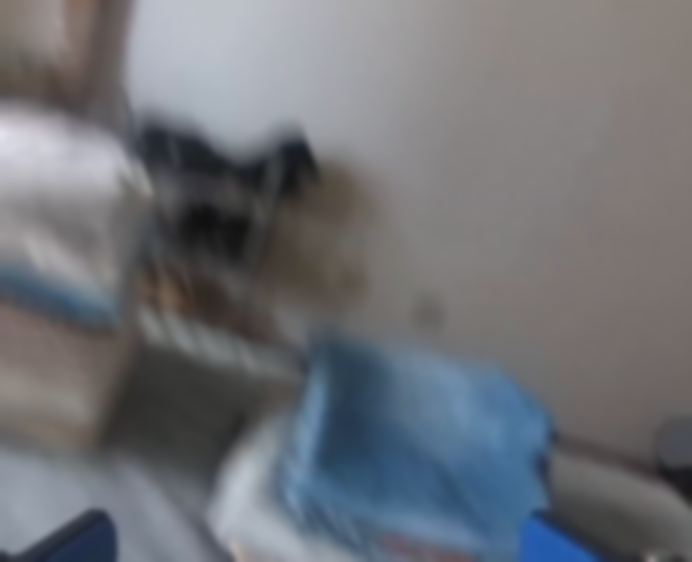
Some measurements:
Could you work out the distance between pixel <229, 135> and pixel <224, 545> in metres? 1.29 m.
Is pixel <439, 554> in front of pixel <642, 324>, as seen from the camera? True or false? True.
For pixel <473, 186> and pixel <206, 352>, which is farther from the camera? Pixel <473, 186>.
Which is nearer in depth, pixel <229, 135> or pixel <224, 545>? Pixel <224, 545>.
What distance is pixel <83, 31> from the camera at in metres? 1.46 m.
